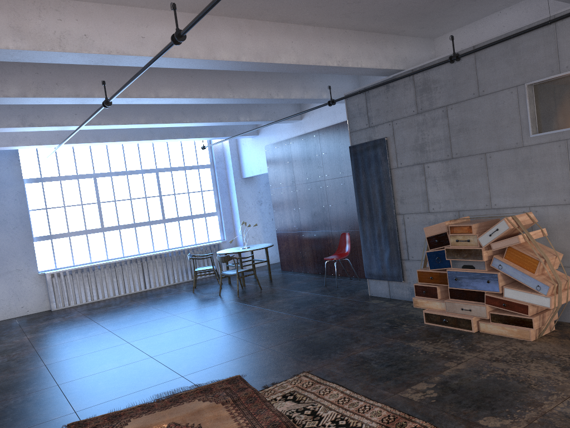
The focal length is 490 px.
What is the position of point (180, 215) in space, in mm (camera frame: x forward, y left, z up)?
(13089, 3329, 249)

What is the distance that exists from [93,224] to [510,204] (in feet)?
31.5

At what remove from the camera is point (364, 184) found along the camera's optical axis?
793 cm

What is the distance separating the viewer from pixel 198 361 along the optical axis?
5.91m

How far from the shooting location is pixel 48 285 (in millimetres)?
10958

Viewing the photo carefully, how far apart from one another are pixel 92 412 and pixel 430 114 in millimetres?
5370

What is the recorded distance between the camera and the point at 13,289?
35.4 feet

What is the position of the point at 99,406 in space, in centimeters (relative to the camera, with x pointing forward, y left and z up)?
(490, 205, -180)

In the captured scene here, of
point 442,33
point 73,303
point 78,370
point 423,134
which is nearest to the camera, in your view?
point 78,370

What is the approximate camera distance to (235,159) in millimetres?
13490

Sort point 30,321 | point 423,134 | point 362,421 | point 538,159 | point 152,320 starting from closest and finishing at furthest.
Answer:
1. point 362,421
2. point 538,159
3. point 423,134
4. point 152,320
5. point 30,321

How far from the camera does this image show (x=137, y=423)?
4.29m

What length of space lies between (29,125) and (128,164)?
4.46 meters

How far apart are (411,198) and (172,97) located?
379 cm

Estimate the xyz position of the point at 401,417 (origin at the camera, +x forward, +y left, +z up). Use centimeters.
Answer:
(378, -73, -147)

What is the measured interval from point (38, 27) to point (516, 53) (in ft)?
16.4

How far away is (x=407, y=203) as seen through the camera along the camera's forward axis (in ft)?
23.9

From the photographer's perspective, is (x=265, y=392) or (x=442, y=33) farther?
(x=442, y=33)

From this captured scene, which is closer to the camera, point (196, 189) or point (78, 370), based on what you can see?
point (78, 370)

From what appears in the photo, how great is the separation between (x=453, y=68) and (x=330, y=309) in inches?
153

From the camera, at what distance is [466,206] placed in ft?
21.2

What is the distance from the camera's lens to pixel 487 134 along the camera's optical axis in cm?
604

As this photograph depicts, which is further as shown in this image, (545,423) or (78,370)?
(78,370)
